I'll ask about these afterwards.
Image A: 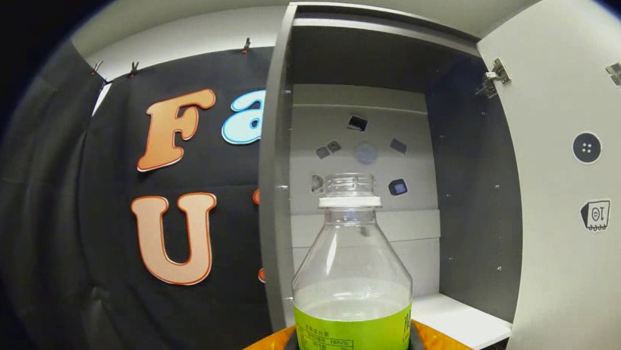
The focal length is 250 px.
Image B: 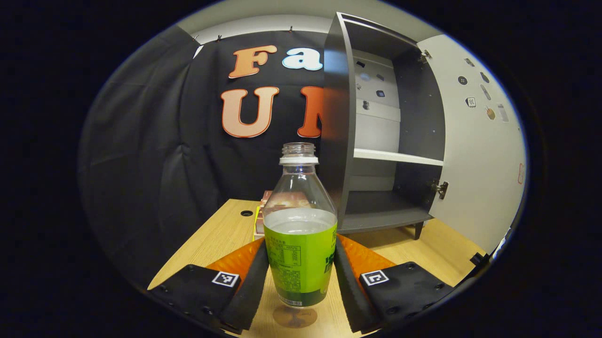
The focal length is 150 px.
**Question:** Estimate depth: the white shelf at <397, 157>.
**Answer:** about 29.9 centimetres

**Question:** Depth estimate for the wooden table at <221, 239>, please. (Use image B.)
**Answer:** about 40.9 centimetres

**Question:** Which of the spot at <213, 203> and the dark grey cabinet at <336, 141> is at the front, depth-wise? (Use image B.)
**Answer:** the dark grey cabinet at <336, 141>

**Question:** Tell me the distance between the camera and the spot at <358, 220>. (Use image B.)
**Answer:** about 37.0 centimetres

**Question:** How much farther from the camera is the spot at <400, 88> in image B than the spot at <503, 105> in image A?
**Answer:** 18.8 centimetres

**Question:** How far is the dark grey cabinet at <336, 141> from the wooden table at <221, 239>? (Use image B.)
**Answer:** about 50.5 centimetres

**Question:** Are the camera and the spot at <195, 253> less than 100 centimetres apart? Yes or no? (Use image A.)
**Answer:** yes

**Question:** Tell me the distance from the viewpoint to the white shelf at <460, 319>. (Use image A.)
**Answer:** about 29.7 centimetres

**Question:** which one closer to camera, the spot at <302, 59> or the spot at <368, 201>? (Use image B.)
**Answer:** the spot at <368, 201>

